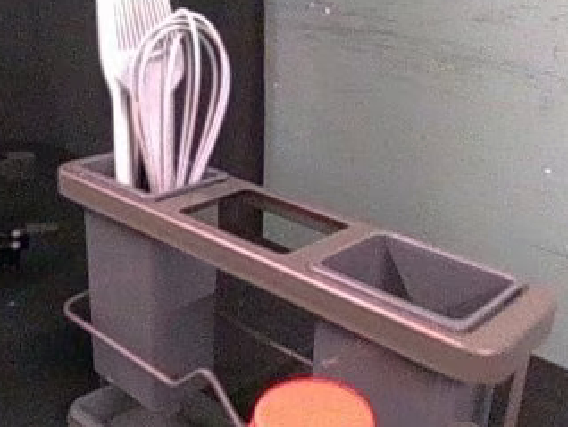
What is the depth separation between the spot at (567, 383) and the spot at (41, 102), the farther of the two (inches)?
16.6 inches
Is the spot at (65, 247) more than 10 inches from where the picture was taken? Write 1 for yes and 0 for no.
1
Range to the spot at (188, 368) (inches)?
14.7 inches
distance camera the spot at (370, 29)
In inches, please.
35.0 inches
